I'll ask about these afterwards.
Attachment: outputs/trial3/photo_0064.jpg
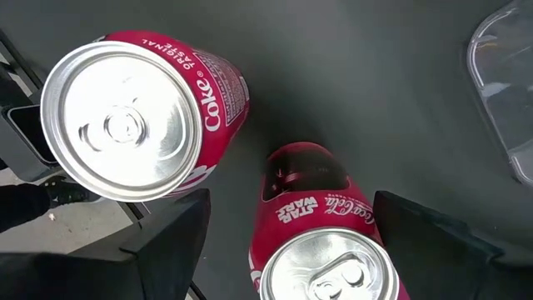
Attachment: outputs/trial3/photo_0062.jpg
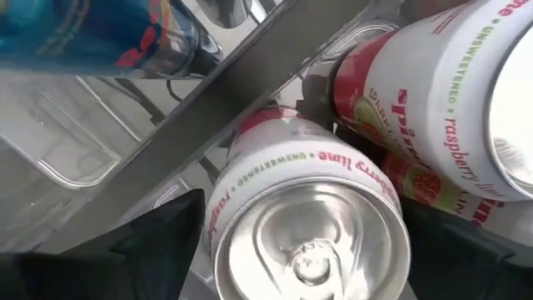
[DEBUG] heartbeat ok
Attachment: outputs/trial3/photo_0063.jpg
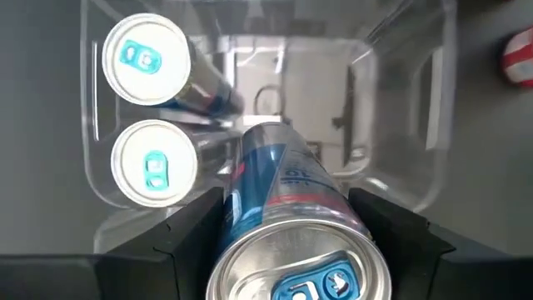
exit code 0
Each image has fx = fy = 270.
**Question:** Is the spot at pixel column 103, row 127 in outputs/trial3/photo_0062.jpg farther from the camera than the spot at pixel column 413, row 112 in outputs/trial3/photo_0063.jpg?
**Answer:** No

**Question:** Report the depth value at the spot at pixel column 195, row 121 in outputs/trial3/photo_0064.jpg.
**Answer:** Roughly 94 mm

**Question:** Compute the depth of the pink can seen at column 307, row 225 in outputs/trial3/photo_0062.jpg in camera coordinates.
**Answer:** Roughly 78 mm

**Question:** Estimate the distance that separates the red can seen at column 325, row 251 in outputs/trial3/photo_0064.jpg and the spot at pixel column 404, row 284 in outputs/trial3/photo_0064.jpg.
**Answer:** Roughly 29 mm

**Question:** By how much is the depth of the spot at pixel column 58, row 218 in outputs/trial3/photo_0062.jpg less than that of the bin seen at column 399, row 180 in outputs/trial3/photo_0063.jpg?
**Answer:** 85 mm

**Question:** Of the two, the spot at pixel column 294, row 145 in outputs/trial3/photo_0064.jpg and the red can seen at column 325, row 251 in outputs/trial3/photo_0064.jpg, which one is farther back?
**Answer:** The spot at pixel column 294, row 145 in outputs/trial3/photo_0064.jpg

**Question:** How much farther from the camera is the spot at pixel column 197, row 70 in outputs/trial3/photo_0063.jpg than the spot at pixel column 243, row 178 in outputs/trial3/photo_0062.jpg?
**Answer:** 89 mm

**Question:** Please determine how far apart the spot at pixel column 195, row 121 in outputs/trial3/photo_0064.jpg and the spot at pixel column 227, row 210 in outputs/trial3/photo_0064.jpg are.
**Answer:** Roughly 158 mm

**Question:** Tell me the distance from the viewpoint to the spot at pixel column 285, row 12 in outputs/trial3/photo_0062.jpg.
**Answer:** Roughly 177 mm

